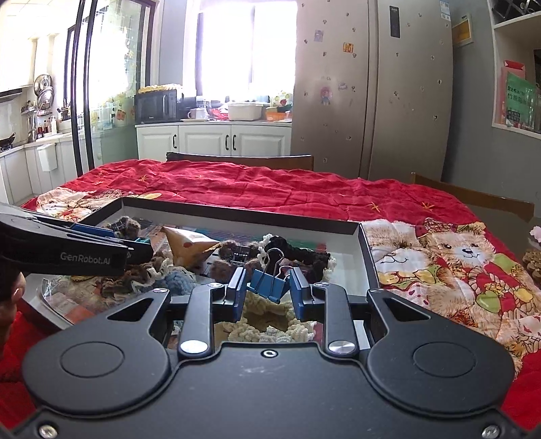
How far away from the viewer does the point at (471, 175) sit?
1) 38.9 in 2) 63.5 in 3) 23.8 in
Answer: 1) 38.9 in
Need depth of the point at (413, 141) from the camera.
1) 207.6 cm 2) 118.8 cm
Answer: 2) 118.8 cm
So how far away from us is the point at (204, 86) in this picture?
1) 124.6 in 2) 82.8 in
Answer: 2) 82.8 in
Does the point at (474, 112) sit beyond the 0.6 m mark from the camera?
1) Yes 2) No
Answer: 1) Yes
